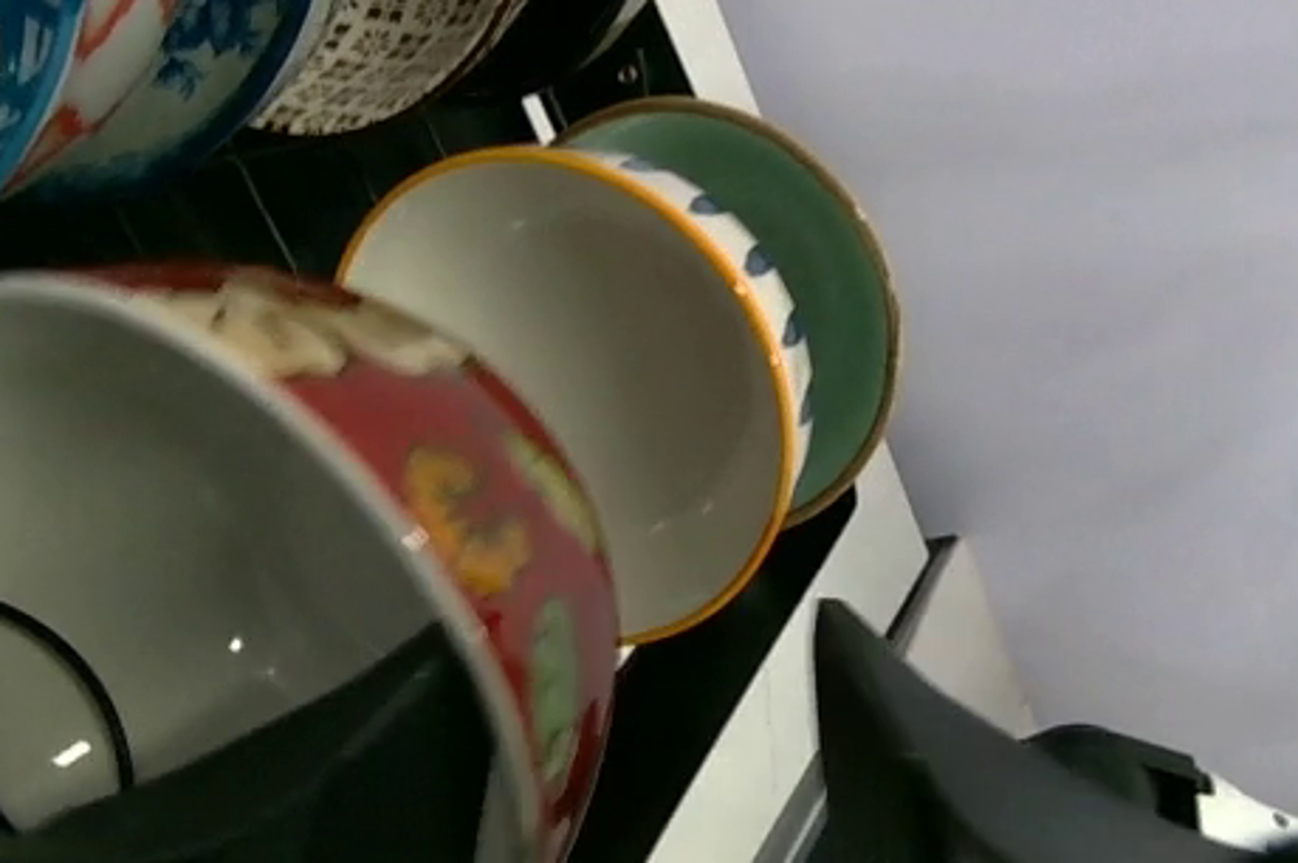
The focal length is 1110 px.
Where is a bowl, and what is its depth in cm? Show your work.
Pixel: (593, 274)
Endpoints: (464, 157), (773, 542)
Apparent size = √((773 - 464)² + (542 - 157)²) = 494 px
Real size ≈ 9.9 cm
Depth = focal length · real size / apparent size = 1110 · 9.9 / 494 = 22.2 cm
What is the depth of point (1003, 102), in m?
0.650
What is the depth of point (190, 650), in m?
0.200
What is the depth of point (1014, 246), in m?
0.677
